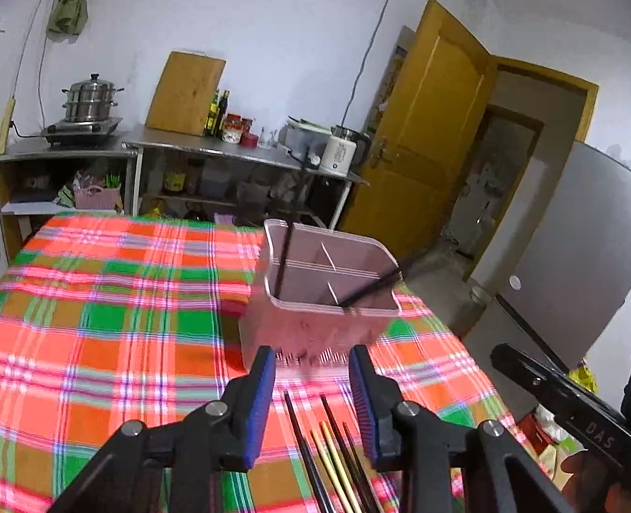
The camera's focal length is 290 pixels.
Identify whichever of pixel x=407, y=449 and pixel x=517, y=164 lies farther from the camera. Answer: Pixel x=517, y=164
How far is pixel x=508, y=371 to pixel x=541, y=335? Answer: 1.032 metres
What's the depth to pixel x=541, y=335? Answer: 0.824 metres
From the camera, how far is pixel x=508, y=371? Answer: 0.144 metres
